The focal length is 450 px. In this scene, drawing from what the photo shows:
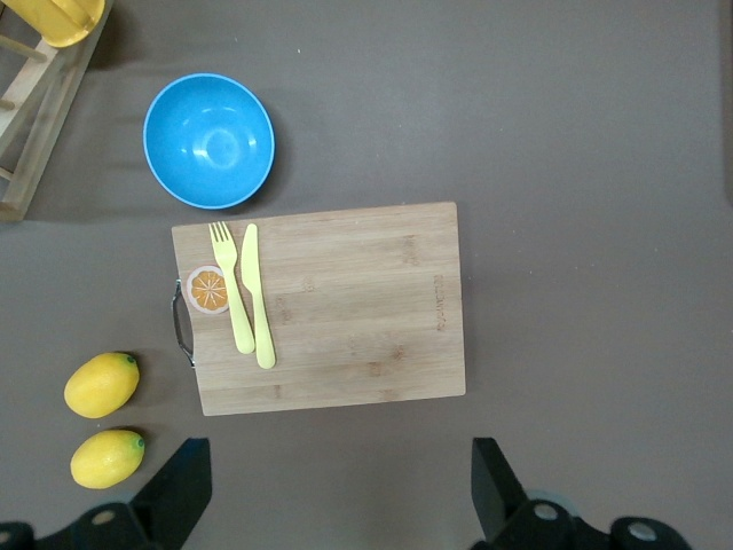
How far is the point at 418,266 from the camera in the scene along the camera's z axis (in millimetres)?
520

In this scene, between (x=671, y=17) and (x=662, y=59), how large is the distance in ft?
0.138

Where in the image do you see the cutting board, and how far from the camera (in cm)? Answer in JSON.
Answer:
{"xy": [344, 305], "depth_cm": 52.8}

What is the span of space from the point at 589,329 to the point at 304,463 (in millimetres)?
402

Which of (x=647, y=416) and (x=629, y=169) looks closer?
(x=629, y=169)

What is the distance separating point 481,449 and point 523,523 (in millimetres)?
39

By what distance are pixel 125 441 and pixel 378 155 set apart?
17.98 inches

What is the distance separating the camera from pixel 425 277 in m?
0.522

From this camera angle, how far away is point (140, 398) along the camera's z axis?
0.560 meters

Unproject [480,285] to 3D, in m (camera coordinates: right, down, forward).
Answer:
(0.134, 0.007, 0.539)

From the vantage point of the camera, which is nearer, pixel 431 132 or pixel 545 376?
pixel 431 132

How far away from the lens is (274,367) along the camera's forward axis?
541 millimetres

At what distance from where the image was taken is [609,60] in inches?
19.45

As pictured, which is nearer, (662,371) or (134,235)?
(134,235)

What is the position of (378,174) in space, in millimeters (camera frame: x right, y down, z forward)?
(10, -122, 514)

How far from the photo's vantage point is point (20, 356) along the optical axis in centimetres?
54.8

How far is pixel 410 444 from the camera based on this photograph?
575mm

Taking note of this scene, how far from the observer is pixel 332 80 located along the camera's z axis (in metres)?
0.495
